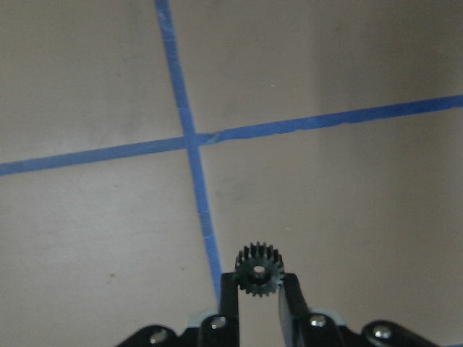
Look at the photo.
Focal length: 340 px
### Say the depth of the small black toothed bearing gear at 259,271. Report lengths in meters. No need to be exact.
The range from the camera to the small black toothed bearing gear at 259,271 is 0.15 m.

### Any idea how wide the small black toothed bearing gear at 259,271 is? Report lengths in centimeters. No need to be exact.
The estimated width of the small black toothed bearing gear at 259,271 is 2 cm.

